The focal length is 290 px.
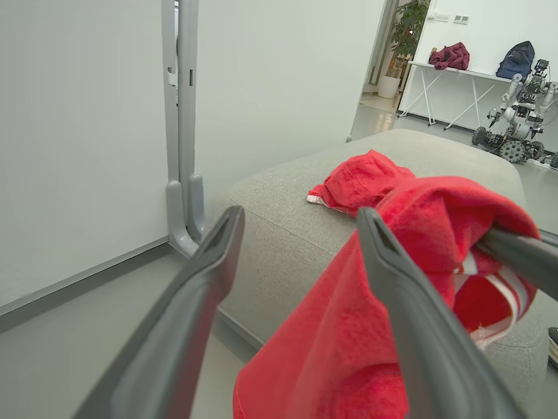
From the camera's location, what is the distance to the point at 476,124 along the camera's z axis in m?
3.344

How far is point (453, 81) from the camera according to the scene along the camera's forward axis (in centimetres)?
341.9

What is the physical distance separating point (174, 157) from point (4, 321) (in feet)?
1.601

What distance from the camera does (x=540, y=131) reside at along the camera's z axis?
2545 mm

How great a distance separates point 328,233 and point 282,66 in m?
0.650

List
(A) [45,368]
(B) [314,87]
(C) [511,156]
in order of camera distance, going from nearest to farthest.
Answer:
(A) [45,368], (B) [314,87], (C) [511,156]

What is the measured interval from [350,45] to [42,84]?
3.460 ft

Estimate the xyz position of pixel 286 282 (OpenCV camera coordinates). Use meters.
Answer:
(0.012, 0.108, 0.427)

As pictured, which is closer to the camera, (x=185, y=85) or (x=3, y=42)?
(x=3, y=42)

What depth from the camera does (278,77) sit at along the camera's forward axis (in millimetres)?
870

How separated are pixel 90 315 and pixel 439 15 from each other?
4489mm

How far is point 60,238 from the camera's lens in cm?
57.4

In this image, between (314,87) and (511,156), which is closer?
(314,87)

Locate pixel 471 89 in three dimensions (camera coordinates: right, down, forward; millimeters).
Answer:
(2372, -1475, 3294)

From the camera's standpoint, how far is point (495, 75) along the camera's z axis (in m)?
3.012

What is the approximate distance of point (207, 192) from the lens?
84.4cm

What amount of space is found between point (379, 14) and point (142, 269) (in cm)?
135.3

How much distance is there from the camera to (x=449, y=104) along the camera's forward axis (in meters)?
3.538

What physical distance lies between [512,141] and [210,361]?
3.306 metres

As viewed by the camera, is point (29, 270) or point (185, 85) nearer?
point (29, 270)

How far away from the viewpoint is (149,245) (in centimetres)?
75.7

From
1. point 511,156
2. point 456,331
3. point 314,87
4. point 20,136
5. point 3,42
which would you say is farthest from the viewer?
point 511,156

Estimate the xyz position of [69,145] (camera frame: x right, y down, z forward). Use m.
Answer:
(-0.380, -0.116, 0.520)
